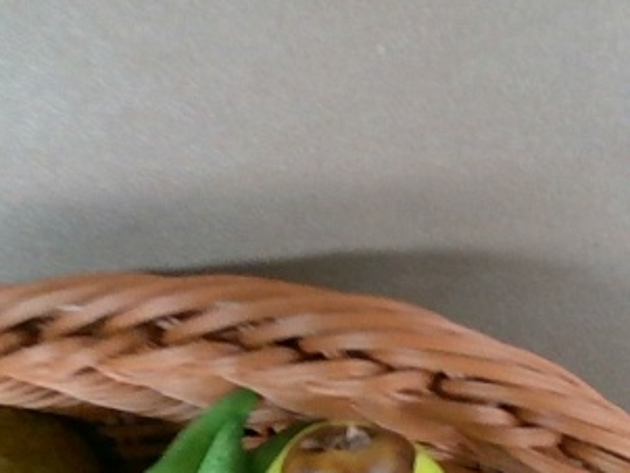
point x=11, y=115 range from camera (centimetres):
21.1
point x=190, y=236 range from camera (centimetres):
20.3
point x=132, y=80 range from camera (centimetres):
20.2
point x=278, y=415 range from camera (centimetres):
16.9
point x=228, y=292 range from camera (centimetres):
13.5
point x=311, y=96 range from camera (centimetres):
19.2
